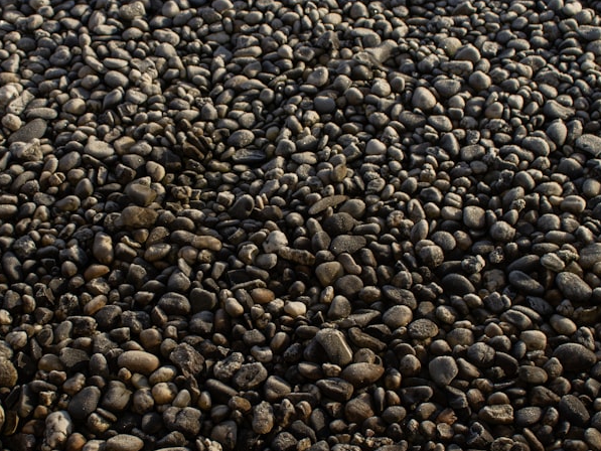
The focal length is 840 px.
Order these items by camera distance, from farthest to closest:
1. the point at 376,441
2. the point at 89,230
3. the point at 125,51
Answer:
the point at 125,51
the point at 89,230
the point at 376,441

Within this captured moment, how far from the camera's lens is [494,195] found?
9.67 feet

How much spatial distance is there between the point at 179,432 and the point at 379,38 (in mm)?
1886

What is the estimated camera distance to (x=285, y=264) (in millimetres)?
2703

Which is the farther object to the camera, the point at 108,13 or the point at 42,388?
the point at 108,13

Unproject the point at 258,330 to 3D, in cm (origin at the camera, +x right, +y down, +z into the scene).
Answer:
(-13, 32, 253)

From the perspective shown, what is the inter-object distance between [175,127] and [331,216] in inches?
27.7

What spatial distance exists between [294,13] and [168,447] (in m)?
2.00

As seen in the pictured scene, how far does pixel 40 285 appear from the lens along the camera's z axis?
2582mm

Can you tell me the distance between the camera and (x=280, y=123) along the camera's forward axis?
315 cm

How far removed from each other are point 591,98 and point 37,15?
2252mm

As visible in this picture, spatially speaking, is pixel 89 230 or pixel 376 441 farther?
pixel 89 230

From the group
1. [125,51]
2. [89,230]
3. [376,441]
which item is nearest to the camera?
[376,441]

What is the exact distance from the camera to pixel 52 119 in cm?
308

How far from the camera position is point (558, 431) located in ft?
7.83

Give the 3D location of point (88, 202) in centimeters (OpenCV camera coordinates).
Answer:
(-72, -8, 282)

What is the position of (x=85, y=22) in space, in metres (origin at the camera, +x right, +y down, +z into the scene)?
(-0.91, -0.86, 3.52)

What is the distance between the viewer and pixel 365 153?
3.03 m

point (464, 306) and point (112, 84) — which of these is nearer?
point (464, 306)

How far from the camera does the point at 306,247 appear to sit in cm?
274

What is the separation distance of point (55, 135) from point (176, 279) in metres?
0.83

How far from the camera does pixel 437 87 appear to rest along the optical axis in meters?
3.26

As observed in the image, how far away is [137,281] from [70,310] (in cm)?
22
